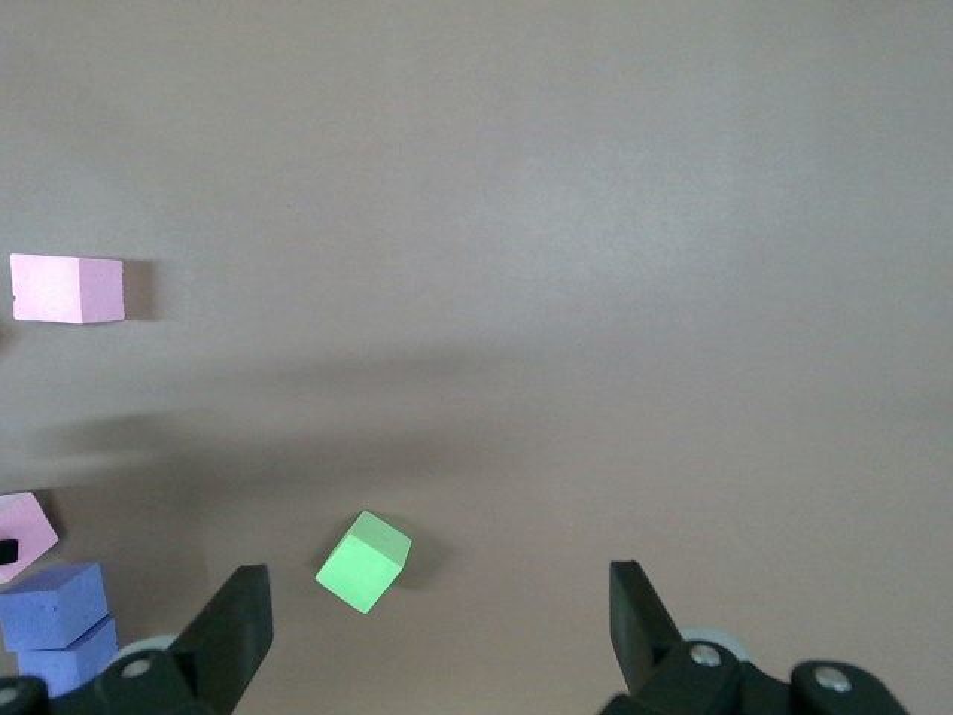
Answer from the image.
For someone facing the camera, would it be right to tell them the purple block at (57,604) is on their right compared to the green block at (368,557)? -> Yes.
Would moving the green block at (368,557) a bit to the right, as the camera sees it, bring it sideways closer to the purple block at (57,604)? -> No.
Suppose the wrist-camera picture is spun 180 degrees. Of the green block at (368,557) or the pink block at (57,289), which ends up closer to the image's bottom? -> The pink block.
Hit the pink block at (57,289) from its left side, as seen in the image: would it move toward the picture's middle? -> Yes.
